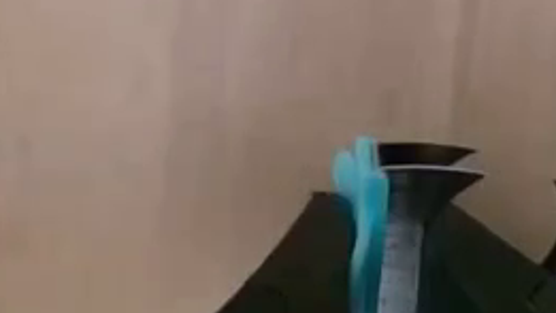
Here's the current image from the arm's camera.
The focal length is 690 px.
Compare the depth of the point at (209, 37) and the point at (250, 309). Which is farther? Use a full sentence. When the point at (209, 37) and the point at (250, 309) are compared by camera distance, the farther is the point at (209, 37).
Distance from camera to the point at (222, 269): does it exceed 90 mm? Yep
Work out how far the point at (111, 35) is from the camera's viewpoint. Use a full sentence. Seen from the camera, the point at (111, 35) lies at a depth of 116 mm.
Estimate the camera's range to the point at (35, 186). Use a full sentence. Looking through the camera, the point at (35, 186) is about 122 mm away.
